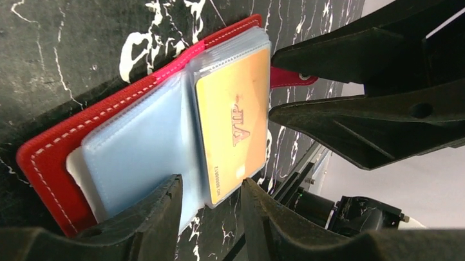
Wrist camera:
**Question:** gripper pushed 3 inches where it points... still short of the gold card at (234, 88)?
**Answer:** no

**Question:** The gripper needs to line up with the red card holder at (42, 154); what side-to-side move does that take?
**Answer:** left by 5 centimetres

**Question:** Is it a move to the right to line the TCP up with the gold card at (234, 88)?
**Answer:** yes

